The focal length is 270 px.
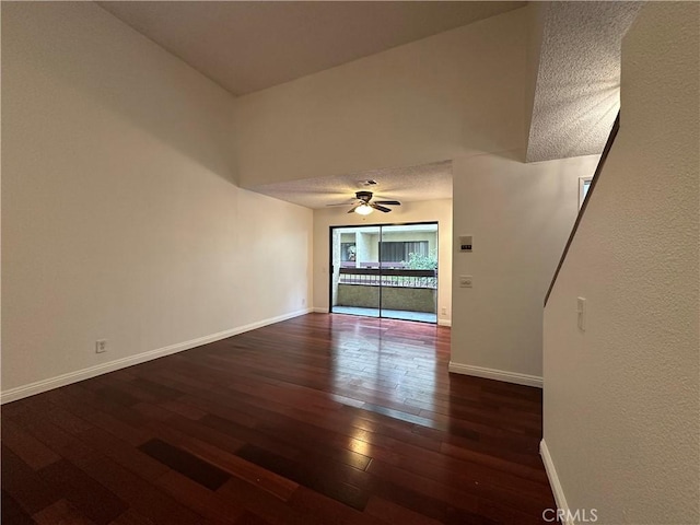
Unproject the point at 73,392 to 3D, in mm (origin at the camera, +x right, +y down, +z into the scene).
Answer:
(-2679, 1257, 2658)

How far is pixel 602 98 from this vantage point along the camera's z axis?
188cm

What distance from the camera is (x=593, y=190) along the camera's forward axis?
1.14 m

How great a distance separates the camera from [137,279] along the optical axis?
3.41 meters

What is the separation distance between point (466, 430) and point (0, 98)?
189 inches

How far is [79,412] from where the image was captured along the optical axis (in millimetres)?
2297

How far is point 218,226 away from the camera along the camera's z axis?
14.6ft

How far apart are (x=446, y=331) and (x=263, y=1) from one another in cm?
521

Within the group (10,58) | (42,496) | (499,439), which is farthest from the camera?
(10,58)

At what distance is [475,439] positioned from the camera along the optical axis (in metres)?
2.00

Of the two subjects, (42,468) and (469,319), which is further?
(469,319)

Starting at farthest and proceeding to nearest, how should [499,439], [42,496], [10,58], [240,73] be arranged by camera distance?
[240,73] → [10,58] → [499,439] → [42,496]

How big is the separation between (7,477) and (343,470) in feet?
6.48

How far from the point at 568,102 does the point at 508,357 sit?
2434 millimetres

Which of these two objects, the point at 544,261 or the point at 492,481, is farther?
the point at 544,261

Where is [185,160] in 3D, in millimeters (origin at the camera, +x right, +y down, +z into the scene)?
(-2370, -1472, 3945)

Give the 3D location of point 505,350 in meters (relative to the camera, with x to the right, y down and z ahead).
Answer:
(1.72, 0.97, 3.03)

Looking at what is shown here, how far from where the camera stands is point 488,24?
3.04m

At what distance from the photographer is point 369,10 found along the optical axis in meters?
3.00

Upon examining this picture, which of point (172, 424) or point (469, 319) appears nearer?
point (172, 424)

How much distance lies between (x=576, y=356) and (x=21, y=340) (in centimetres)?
426

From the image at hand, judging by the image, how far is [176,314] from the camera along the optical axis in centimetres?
387

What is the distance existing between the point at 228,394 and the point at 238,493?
1.25 m
